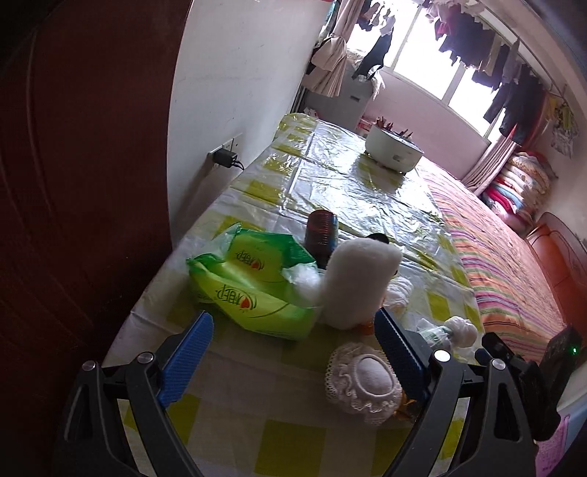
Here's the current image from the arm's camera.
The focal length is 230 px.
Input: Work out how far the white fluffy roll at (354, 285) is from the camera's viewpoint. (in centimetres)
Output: Roughly 19.4 cm.
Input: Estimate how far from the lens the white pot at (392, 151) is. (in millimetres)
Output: The white pot at (392, 151) sits about 644 mm away.
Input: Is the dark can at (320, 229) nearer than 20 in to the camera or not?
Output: Yes.
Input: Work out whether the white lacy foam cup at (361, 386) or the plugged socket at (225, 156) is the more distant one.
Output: Looks like the plugged socket.
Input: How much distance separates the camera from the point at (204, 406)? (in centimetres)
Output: Looks like 14.0 cm.
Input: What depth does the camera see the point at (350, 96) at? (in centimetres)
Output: Close to 166.1 cm.
